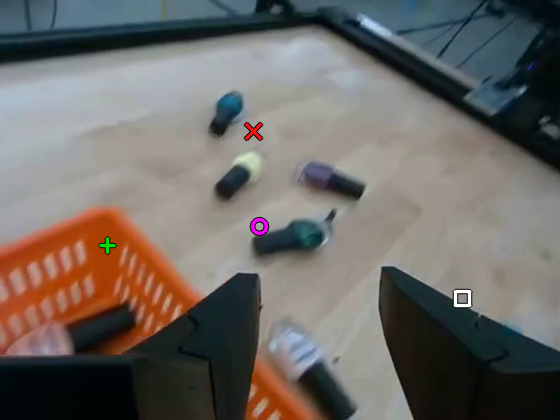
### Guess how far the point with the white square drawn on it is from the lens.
Around 29.6 centimetres

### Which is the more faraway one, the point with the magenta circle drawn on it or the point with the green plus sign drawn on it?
The point with the magenta circle drawn on it

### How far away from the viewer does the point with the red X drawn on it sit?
Around 37.6 centimetres

